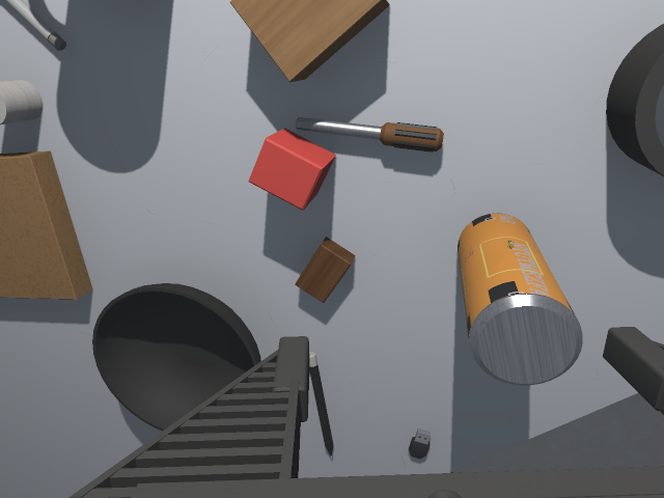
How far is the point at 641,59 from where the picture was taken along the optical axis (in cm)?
26.2

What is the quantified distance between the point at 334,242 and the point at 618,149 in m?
0.21

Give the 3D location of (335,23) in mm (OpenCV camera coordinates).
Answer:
(2, -134, 275)

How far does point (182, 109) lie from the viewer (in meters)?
0.36

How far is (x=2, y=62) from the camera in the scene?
0.37m

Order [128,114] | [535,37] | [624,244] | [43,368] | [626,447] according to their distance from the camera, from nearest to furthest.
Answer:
[535,37] < [624,244] < [128,114] < [43,368] < [626,447]

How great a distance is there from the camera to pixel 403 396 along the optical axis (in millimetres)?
418

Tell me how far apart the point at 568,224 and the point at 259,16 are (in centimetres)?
25.1

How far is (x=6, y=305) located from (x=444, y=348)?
0.43 meters

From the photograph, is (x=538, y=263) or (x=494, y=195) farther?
(x=494, y=195)

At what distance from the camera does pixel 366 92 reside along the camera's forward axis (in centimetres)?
32.5

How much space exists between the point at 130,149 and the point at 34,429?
37.8cm

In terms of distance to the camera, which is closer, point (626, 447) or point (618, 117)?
point (618, 117)

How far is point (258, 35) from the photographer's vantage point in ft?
0.94

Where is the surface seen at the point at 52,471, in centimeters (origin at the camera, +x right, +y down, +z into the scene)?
(-34.0, 27.1, 56.4)

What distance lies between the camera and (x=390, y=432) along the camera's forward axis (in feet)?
1.43

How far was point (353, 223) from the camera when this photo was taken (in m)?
0.36
